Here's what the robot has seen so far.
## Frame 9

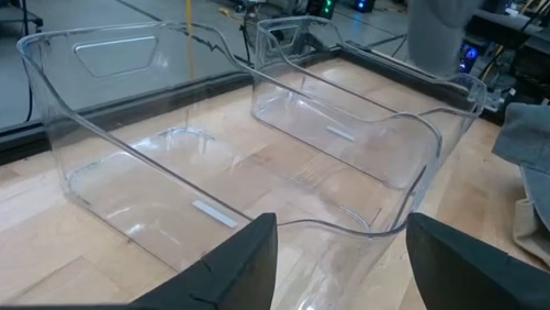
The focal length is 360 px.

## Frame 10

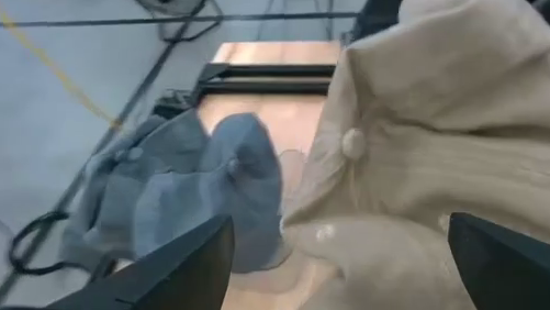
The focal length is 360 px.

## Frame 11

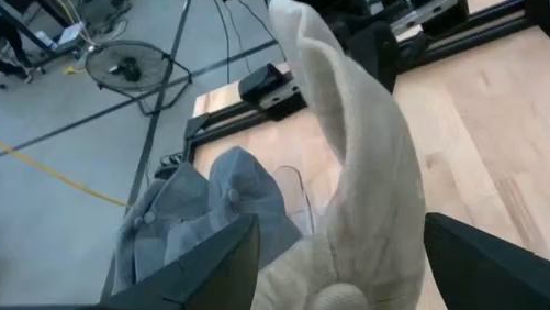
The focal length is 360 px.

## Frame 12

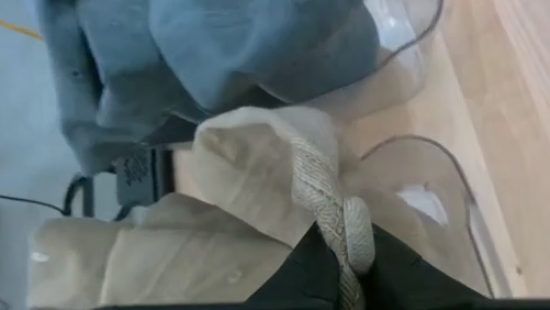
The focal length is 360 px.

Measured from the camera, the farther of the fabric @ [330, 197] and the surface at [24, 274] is the surface at [24, 274].
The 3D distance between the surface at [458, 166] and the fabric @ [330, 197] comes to 23.2 cm.
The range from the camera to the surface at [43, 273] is 21.6 cm.
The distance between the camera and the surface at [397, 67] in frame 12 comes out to 31.8 cm.
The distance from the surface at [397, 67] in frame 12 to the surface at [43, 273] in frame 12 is 30.6 cm.
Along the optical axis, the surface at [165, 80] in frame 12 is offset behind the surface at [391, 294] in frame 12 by 14.3 cm.
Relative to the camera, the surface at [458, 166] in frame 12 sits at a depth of 27.9 cm.
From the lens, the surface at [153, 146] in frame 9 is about 35.1 cm away.
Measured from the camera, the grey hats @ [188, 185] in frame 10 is 38.4 cm away.
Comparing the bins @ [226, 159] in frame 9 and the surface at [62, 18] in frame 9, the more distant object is the surface at [62, 18] in frame 9.
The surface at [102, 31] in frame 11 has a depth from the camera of 421.6 cm.
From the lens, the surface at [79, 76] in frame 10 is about 263.0 cm away.
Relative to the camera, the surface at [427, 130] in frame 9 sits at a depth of 51.3 cm.
